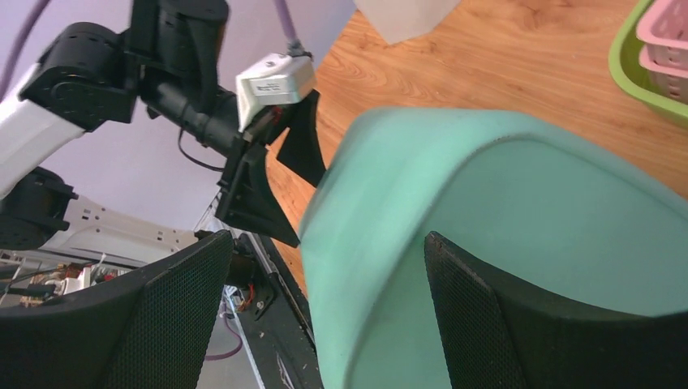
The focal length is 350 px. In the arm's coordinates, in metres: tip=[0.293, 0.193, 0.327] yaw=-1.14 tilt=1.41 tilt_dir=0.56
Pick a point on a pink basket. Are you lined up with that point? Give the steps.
Pink basket: at (663, 24)
Spot straight below the gripper: (527, 322)
Gap right in the image ≈ 0.177 m
Gap up in the image ≈ 0.193 m
Image right, in the arm's axes = (cos(yaw), sin(yaw)) = (cos(-1.14), sin(-1.14)) = (0.418, -0.909)
Image up, in the arm's axes = (-sin(yaw), cos(yaw)) = (0.909, 0.418)
Move = gap right · image right + gap up · image up = 0.177 · (0.418, -0.909) + 0.193 · (0.909, 0.418) = (0.249, -0.080) m
Goal = tip + move = (0.293, 0.193) + (0.249, -0.080) = (0.542, 0.113) m
Distance to move = √(0.249² + (-0.080)²) = 0.262 m
Lined up (within 0.02 m)? 0.262 ≥ 0.02, so no
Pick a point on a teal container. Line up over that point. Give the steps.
Teal container: at (486, 177)
Spot straight below the gripper: (527, 322)
Gap right in the image ≈ 0.065 m, ignoring height (the point only appears left of the landing spot because of the viewpoint)
Gap up in the image ≈ 0.012 m
Image right, in the arm's axes = (cos(yaw), sin(yaw)) = (cos(-1.14), sin(-1.14)) = (0.418, -0.909)
Image up, in the arm's axes = (-sin(yaw), cos(yaw)) = (0.909, 0.418)
Move = gap right · image right + gap up · image up = 0.065 · (0.418, -0.909) + 0.012 · (0.909, 0.418) = (0.038, -0.054) m
Goal = tip + move = (0.293, 0.193) + (0.038, -0.054) = (0.331, 0.139) m
Distance to move = √(0.038² + (-0.054)²) = 0.066 m
Lined up before moving (within 0.02 m)? 0.066 ≥ 0.02, so no
